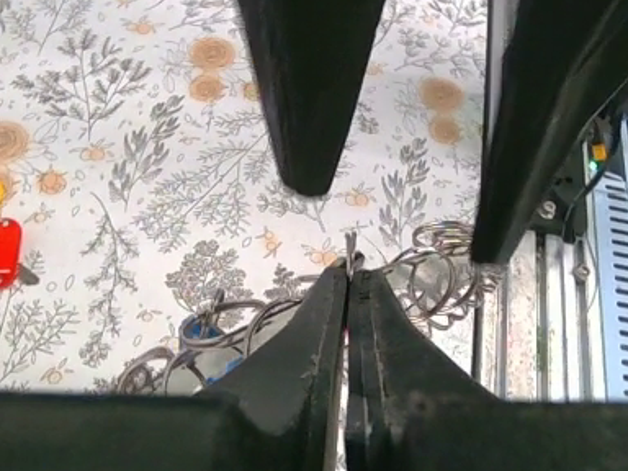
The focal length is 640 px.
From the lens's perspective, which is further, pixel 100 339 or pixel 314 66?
pixel 100 339

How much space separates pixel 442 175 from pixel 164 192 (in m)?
0.216

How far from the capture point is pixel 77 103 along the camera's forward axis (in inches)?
20.14

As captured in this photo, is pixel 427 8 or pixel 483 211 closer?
pixel 483 211

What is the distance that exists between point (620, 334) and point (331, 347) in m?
0.419

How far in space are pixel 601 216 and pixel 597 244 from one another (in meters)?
0.027

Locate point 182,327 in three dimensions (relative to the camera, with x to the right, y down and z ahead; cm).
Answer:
(-8.5, 6.0, 42.4)

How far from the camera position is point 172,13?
57.1 centimetres

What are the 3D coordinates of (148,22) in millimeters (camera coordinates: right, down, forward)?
(-146, -189, 562)

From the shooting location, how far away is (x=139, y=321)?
1.399ft

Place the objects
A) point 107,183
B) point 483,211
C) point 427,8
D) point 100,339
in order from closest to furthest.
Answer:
point 483,211, point 100,339, point 107,183, point 427,8

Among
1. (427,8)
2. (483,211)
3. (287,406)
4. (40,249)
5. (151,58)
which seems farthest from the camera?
(427,8)

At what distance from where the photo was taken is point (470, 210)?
494 mm

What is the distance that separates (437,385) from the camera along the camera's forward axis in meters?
0.080

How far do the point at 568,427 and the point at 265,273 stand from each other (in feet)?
1.383

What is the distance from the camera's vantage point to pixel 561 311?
0.455m

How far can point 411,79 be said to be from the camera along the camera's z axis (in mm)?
557

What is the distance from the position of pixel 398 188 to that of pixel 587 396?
0.203 metres

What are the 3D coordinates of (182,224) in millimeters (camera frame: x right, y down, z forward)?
(-94, -8, 465)

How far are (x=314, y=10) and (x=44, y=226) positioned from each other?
39.8 cm

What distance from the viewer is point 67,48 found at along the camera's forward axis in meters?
0.540

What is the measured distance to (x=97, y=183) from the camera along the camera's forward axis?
1.560 feet

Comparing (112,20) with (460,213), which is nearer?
(460,213)
